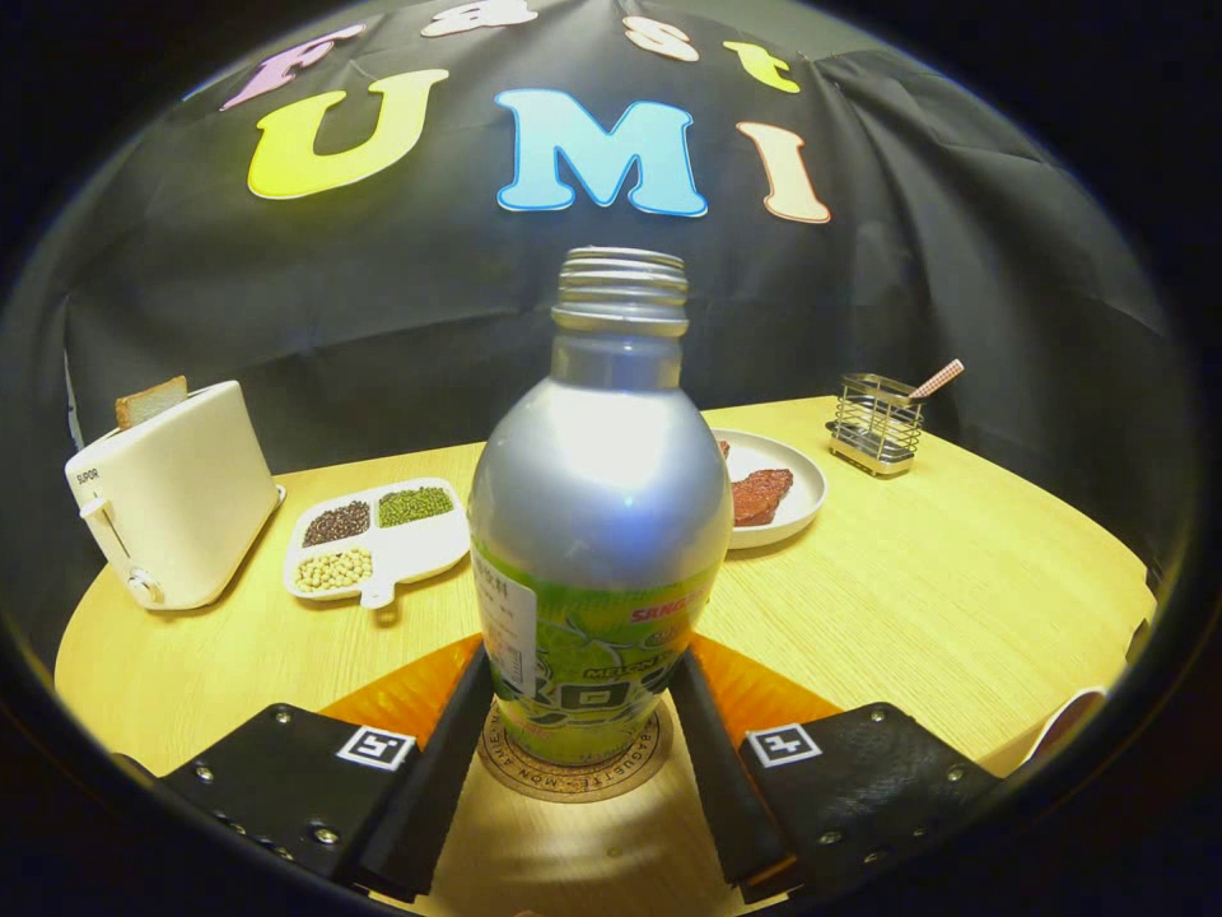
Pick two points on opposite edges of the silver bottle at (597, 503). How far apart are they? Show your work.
True size ≈ 5.5 cm
Edges: (471, 515), (730, 492)
Size in the image = sqrt((730 - 471)^2 + (515 - 492)^2) = 260 px
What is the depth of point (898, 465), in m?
0.373
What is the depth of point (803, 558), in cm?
27.0
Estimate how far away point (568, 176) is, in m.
0.464
